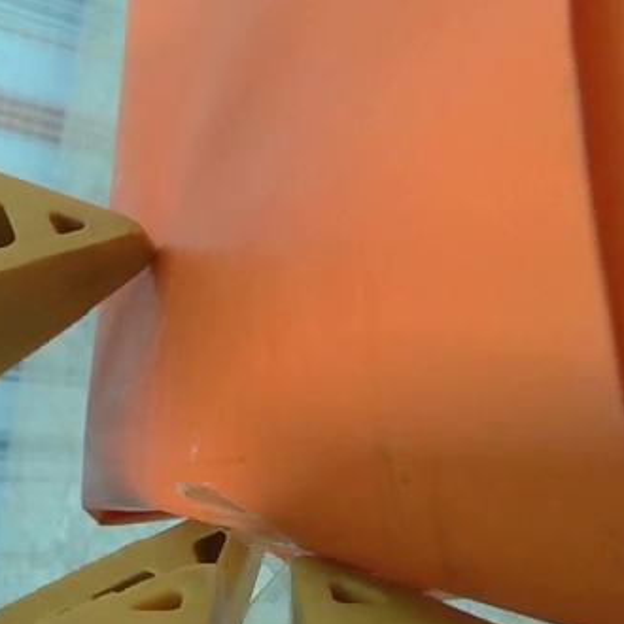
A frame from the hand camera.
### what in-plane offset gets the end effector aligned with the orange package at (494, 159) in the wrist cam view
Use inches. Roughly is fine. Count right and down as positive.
1, -2

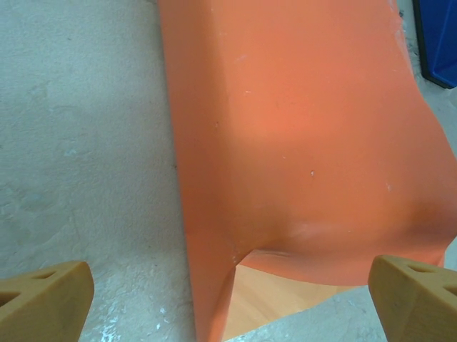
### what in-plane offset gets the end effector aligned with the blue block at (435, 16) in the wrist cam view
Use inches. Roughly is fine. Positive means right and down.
10, -4

